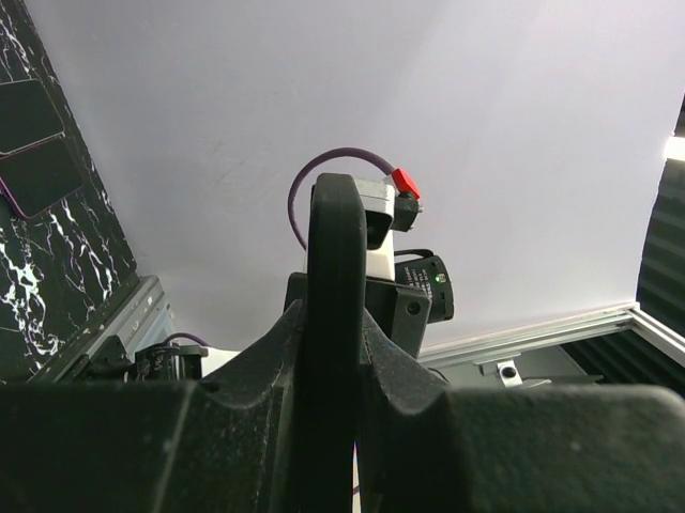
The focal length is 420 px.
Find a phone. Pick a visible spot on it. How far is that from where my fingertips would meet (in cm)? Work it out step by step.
Where the fingertips would meet: at (329, 311), depth ≈ 14.9 cm
Phone: at (39, 175), depth ≈ 52.0 cm
Ahead = object depth - fingertip depth = 52.0 - 14.9 = 37.1 cm
Right of the fingertips ≈ -36.9 cm
Down from the fingertips ≈ -12.4 cm
Straight-line distance = √(ahead² + right² + down²) = √(37.1² + (-36.9)² + (-12.4)²) = 53.8 cm
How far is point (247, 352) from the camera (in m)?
0.096
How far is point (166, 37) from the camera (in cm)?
61.9
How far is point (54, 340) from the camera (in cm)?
49.0
